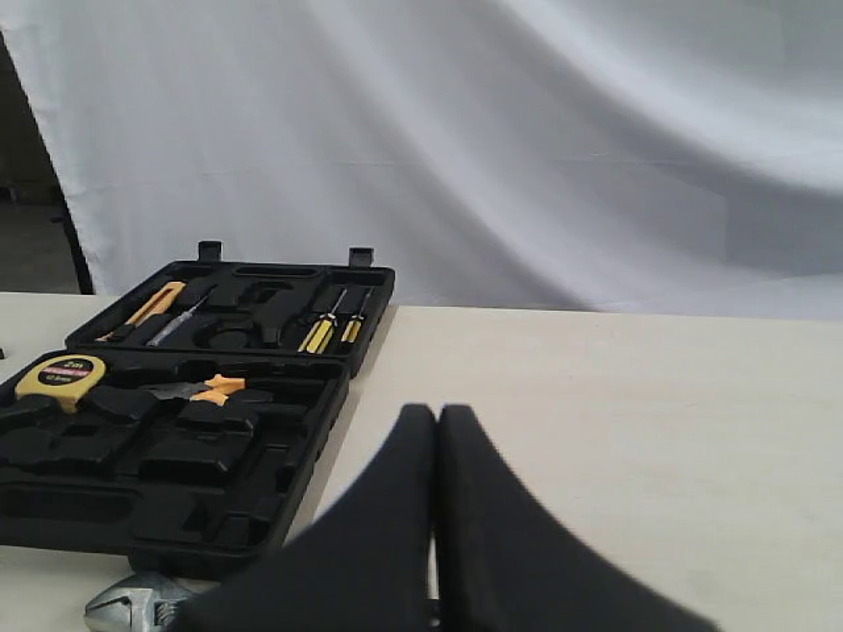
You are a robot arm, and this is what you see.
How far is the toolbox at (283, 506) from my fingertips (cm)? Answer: 31.3 centimeters.
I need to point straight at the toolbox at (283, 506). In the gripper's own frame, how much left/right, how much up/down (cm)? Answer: 8.3 centimeters left / 19.3 centimeters down.
